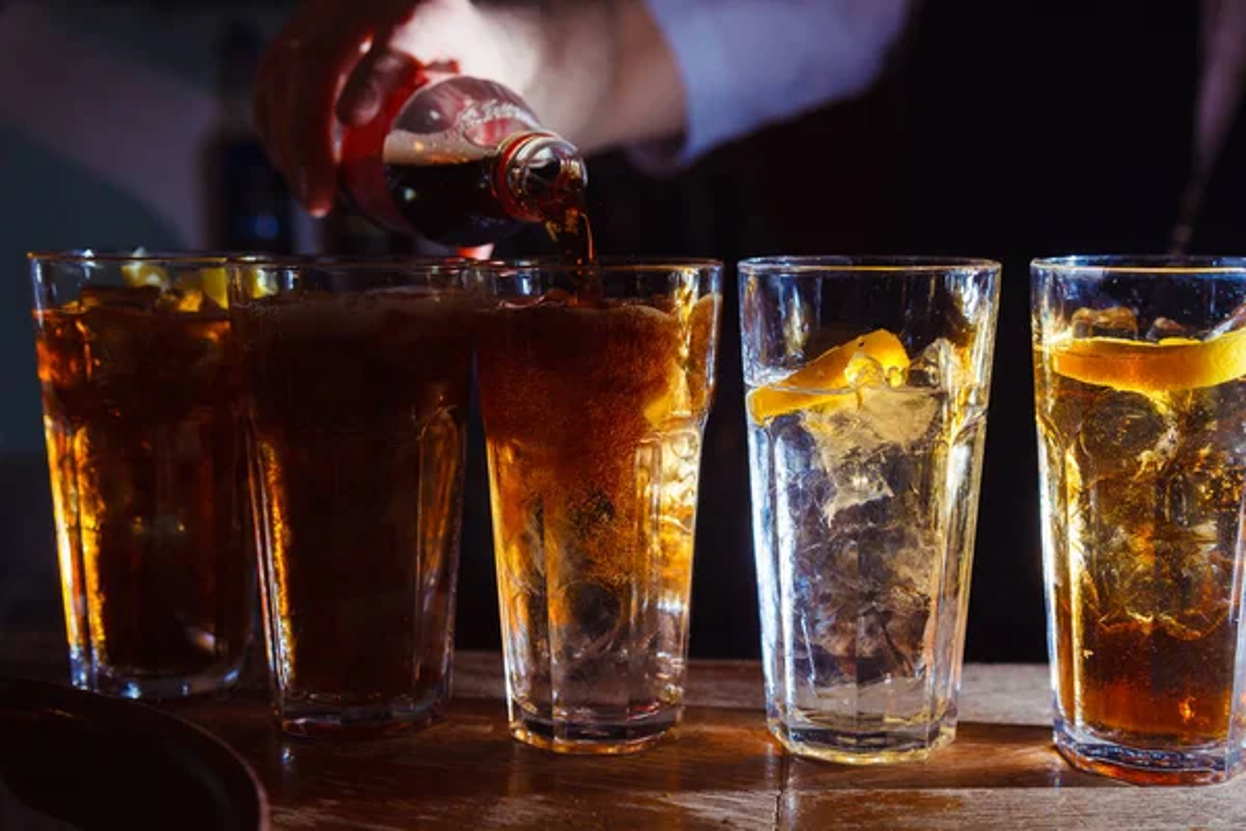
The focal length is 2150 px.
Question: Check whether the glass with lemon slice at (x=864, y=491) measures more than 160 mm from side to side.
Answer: no

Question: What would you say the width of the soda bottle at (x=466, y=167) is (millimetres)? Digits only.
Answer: 58

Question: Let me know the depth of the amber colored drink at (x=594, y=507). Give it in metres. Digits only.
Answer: 0.644

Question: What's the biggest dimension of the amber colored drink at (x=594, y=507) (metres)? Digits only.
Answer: 0.142

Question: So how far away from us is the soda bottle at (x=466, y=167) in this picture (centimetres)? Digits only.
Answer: 73.0

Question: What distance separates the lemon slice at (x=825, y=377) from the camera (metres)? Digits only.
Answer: 0.630

